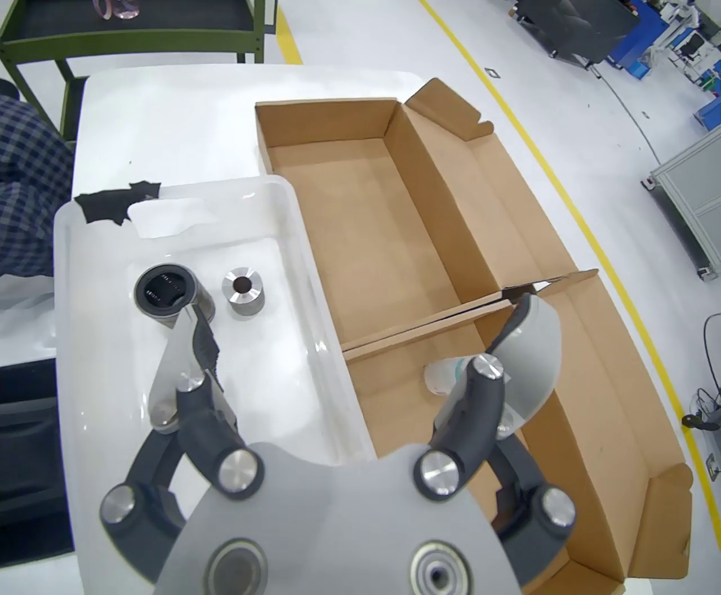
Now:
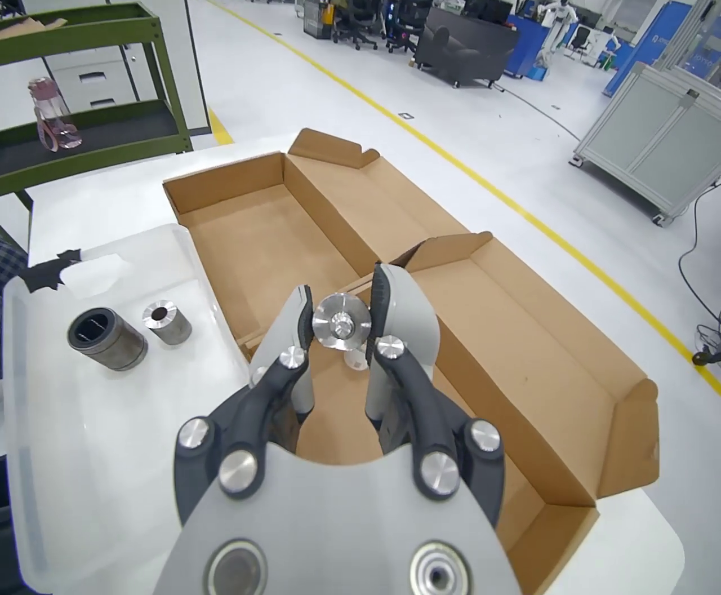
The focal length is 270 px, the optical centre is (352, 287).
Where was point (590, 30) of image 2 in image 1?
[704, 42]
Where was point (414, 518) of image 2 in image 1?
on the gripper
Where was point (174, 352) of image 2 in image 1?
[242, 325]
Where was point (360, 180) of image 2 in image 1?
[466, 157]
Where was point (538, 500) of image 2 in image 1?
[565, 555]
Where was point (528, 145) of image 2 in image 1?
[606, 148]
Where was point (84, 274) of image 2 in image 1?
[157, 212]
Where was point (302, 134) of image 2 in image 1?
[429, 85]
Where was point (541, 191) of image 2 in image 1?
[605, 204]
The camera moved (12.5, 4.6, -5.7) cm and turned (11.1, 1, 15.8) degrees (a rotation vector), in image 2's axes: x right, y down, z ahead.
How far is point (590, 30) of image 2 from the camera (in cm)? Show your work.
In image 1: (704, 42)
Lens distortion: too large to triangulate
Depth by eye ≈ 478.4 cm
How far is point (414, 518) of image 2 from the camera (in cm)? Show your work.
In image 1: it moves with the camera, so can't triangulate
Depth by eye ≈ 5.1 cm
